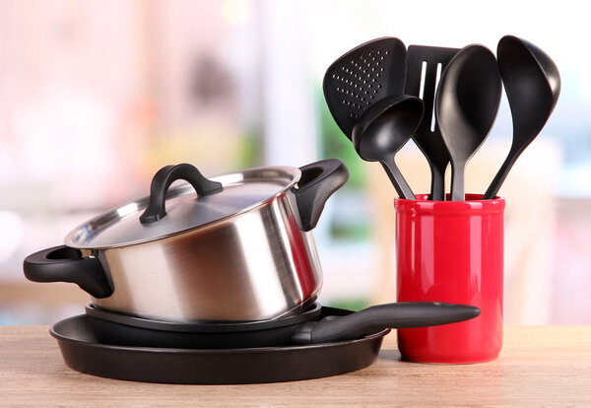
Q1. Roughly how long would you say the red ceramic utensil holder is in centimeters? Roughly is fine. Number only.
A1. 14

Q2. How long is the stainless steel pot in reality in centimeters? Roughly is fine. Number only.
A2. 29

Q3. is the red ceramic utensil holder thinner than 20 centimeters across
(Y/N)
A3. Y

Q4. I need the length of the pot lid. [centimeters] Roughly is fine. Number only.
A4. 22

